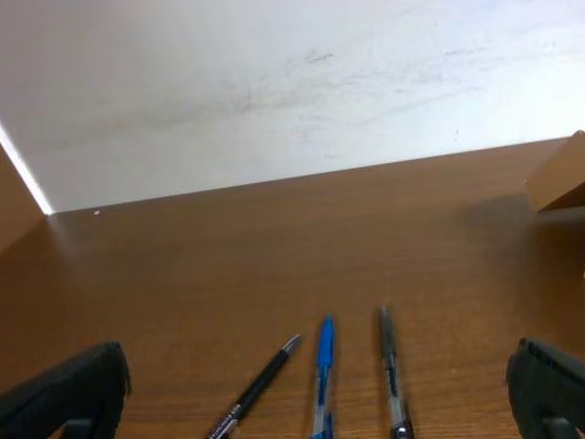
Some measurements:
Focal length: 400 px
[request] Which is the more faraway one, the surface at (435,49) or the surface at (228,140)? Use a full sentence.
[reply] Between the surface at (435,49) and the surface at (228,140), the object deeper in the scene is the surface at (228,140).
[request] Which is the more faraway one, the surface at (474,164) or the surface at (497,193)? Use a full sentence.
[reply] Between the surface at (474,164) and the surface at (497,193), the object deeper in the scene is the surface at (474,164).
[request] Which is the more faraway one, the surface at (344,354) or the surface at (422,62)? Use a full sentence.
[reply] Between the surface at (344,354) and the surface at (422,62), the object deeper in the scene is the surface at (422,62).
[request] What distance separates the surface at (546,171) from the camera? (in inches) Use a full sentence.
[reply] The distance from the camera to the surface at (546,171) comes out to 14.0 inches.
